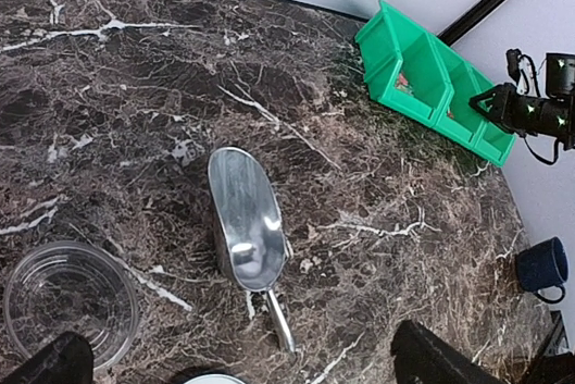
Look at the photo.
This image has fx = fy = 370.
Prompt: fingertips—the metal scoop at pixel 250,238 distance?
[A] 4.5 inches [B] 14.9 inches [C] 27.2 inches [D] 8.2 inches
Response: D

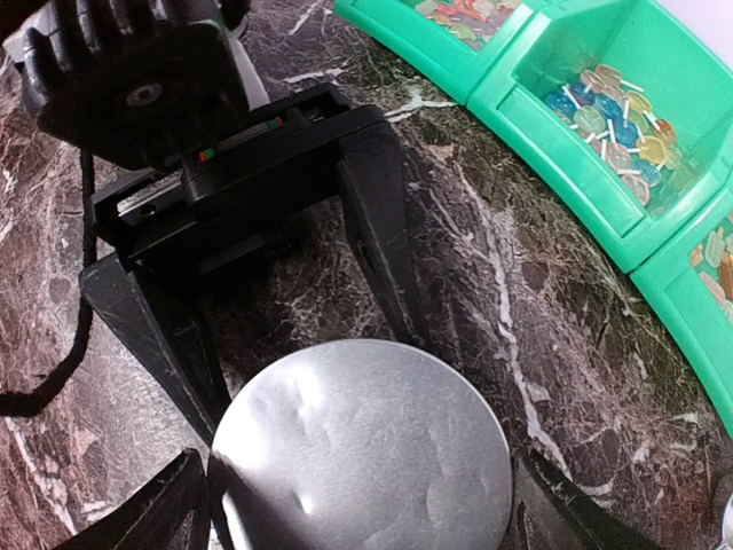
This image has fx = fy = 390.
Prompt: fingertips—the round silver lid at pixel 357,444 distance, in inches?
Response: 0.4 inches

